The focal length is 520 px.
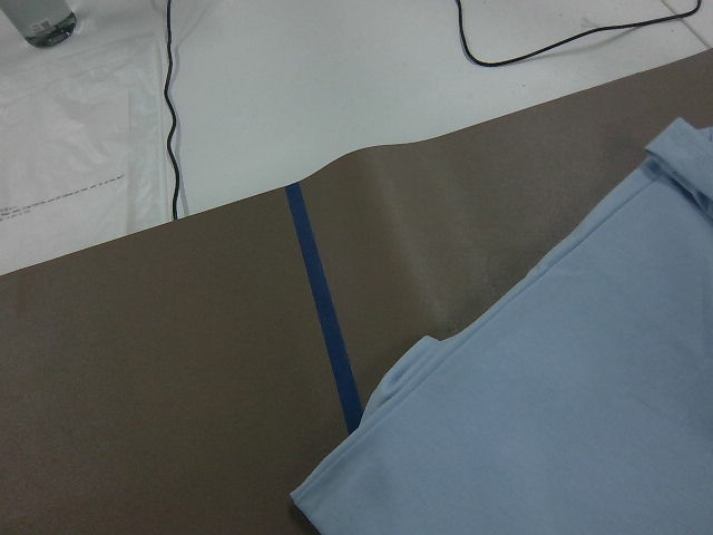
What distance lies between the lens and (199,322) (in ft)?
1.013

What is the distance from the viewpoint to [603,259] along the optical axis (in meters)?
0.278

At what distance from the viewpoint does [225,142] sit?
529mm

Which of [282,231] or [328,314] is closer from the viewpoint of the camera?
[328,314]

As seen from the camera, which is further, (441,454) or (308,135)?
(308,135)

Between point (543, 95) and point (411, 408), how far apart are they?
368mm

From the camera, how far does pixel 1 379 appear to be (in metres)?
0.311

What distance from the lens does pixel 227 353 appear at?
0.972 feet

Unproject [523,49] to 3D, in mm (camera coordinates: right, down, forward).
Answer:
(170, -226, 530)

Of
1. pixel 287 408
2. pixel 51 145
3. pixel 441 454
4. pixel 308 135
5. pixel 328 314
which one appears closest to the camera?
pixel 441 454

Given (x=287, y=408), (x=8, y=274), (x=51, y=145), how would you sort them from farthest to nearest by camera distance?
(x=51, y=145)
(x=8, y=274)
(x=287, y=408)

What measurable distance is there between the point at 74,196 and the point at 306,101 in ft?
0.835

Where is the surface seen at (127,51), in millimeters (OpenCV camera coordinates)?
(-278, -265, 627)

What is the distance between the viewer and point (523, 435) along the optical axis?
0.245m

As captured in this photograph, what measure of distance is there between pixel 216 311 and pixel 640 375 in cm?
23.2

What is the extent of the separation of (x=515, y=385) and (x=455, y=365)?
0.100ft

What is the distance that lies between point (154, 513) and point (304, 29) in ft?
1.726

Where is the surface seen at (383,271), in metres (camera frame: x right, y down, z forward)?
(0.016, 0.000, 0.306)

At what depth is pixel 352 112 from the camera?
0.524 meters

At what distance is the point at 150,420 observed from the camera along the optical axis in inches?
11.19

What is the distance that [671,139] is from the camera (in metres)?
0.299

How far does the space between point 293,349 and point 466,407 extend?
9.9 cm

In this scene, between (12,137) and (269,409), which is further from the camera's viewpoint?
(12,137)
